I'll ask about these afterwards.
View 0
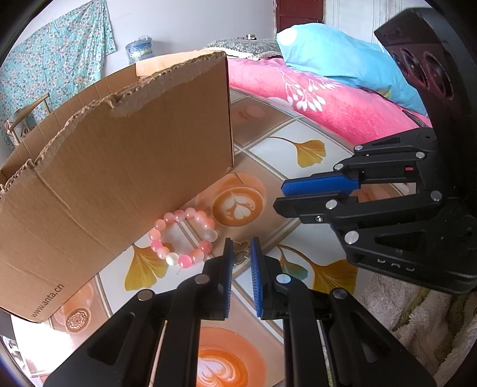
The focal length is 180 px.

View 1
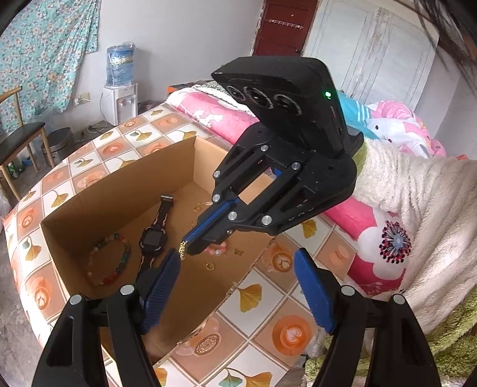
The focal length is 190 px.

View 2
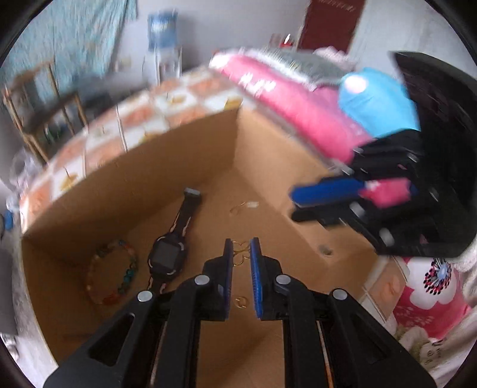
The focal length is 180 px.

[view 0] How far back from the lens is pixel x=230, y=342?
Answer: around 0.090 meters
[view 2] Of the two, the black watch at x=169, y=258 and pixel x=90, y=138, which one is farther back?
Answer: pixel x=90, y=138
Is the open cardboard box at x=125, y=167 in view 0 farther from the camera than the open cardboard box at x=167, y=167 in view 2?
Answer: no
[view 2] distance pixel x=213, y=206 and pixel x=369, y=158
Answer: around 0.196 meters
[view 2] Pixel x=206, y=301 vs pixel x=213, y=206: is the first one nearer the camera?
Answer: yes
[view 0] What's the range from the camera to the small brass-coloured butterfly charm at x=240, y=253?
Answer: around 0.130 meters
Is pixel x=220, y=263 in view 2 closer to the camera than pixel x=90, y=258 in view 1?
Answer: yes
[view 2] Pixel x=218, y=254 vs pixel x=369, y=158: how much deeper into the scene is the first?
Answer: around 0.092 meters
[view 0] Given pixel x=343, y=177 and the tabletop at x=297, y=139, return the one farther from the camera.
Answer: the tabletop at x=297, y=139
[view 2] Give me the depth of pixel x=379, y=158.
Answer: around 0.116 meters
